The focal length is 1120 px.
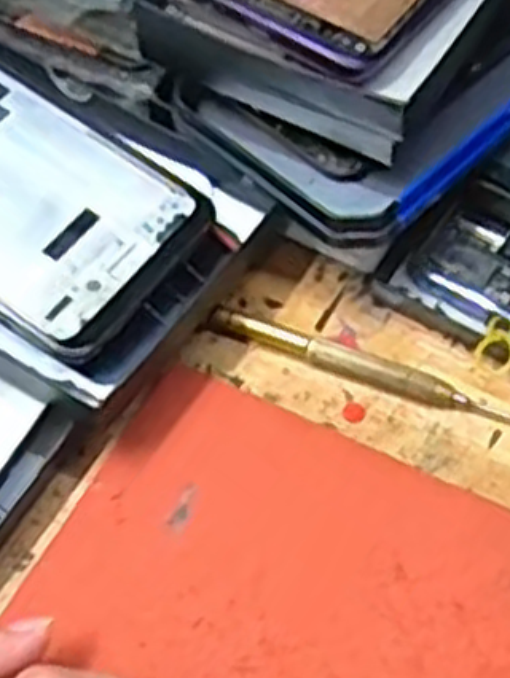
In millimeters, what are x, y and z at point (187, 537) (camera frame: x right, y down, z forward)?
(-20, 59, 334)

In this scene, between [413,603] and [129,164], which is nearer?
[413,603]

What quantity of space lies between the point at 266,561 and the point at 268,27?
6.35 inches

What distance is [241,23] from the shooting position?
0.350 m

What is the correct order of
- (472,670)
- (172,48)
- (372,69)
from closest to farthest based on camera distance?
(472,670) < (372,69) < (172,48)

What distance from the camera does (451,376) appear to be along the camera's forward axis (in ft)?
1.205

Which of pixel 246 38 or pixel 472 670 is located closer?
pixel 472 670

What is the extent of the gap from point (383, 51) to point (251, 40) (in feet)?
0.140

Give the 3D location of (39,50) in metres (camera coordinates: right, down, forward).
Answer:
(-0.077, -0.104, 0.410)

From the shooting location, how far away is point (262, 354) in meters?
0.374

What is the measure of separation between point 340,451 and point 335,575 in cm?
4.3

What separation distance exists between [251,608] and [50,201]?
0.466 ft

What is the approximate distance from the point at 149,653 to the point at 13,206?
144mm

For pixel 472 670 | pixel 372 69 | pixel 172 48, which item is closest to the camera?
pixel 472 670

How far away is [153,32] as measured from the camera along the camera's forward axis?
0.373 metres

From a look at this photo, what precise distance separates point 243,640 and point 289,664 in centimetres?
1.5

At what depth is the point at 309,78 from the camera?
36.2cm

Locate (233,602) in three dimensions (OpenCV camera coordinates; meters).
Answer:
(-0.006, 0.076, 0.322)

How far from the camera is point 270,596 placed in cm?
32.2

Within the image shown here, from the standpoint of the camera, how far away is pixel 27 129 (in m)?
0.371

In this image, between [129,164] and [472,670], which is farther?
[129,164]

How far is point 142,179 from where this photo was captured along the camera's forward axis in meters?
0.367

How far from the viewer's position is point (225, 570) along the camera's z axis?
0.328 metres
